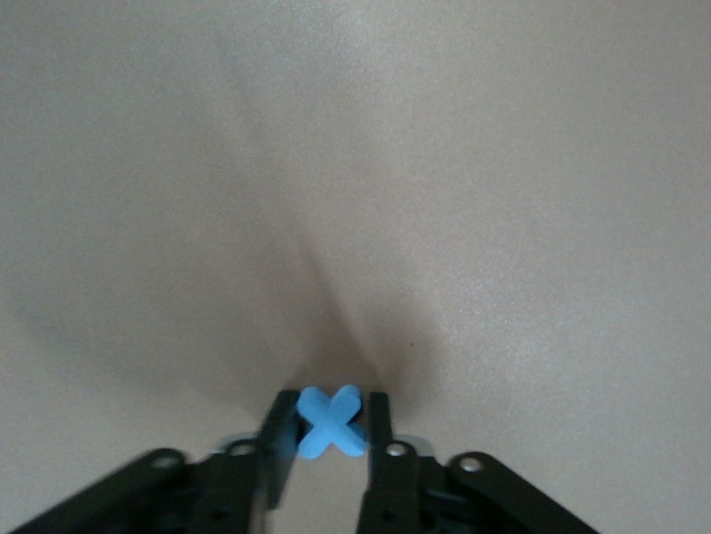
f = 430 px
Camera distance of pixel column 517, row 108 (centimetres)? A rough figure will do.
approximately 14cm
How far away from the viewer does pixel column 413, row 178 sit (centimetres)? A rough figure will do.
approximately 14cm
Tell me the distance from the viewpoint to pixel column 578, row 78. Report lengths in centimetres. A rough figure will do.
approximately 14cm
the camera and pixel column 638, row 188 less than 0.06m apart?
no
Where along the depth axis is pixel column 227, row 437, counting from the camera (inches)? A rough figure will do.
approximately 6in
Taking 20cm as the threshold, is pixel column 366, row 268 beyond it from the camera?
no
